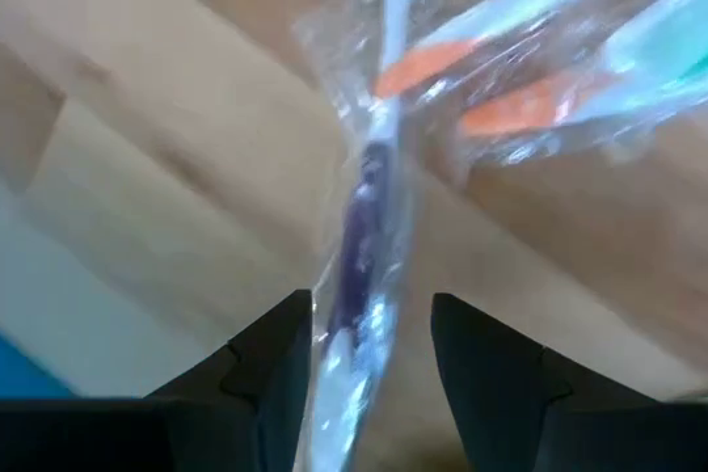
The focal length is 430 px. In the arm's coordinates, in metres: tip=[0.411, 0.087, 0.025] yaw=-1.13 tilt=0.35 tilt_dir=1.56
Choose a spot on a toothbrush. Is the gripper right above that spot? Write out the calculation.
Toothbrush: at (686, 46)
Spot straight below the gripper: (388, 304)
Offset right in the picture ≈ 0.060 m
Offset up in the picture ≈ 0.062 m
Picture right, in the arm's axes = (cos(yaw), sin(yaw)) = (cos(-1.13), sin(-1.13)) = (0.427, -0.904)
Picture up, in the arm's axes = (-sin(yaw), cos(yaw)) = (0.904, 0.427)
Move = offset right × picture right + offset up × picture up = 0.060 × (0.427, -0.904) + 0.062 × (0.904, 0.427) = (0.082, -0.028) m
Goal = tip + move = (0.411, 0.087) + (0.082, -0.028) = (0.493, 0.059) m
Length of the move = √(0.082² + (-0.028)²) = 0.087 m
Lined up (within 0.02 m)? 0.087 ≥ 0.02, so no
